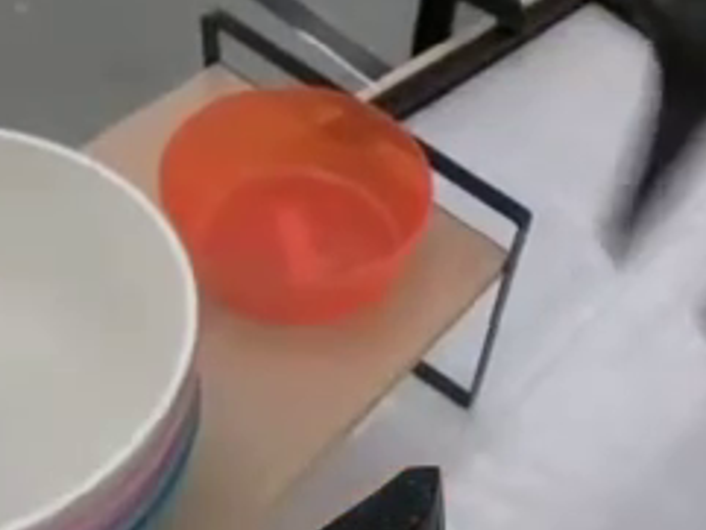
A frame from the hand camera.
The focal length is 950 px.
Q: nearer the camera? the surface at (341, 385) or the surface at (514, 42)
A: the surface at (341, 385)
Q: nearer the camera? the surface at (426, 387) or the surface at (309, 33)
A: the surface at (426, 387)
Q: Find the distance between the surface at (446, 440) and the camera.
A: 585 millimeters
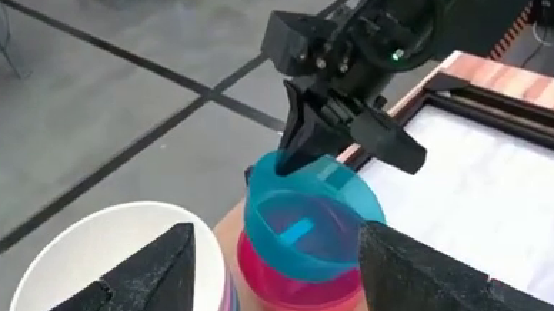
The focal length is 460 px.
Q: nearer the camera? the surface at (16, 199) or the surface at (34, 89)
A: the surface at (16, 199)
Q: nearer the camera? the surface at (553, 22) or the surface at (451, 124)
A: the surface at (451, 124)
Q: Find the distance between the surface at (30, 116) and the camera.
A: 2489 millimeters
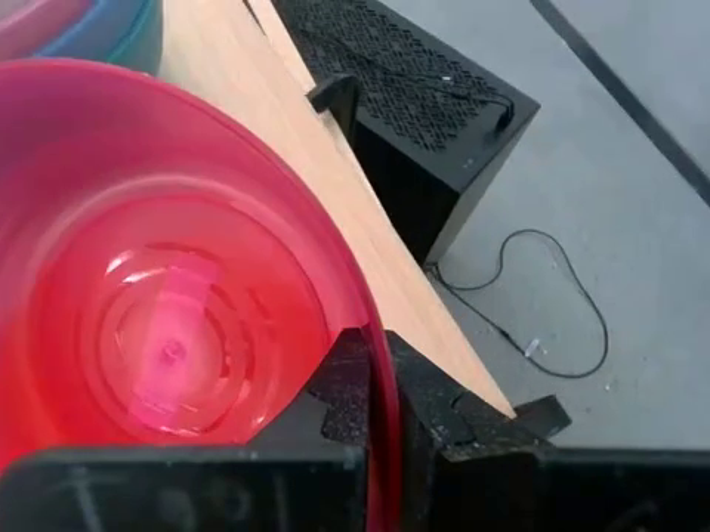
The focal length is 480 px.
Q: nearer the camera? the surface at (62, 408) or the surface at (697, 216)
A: the surface at (62, 408)
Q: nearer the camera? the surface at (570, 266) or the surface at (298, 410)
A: the surface at (298, 410)
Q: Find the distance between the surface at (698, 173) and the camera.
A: 1586 millimeters
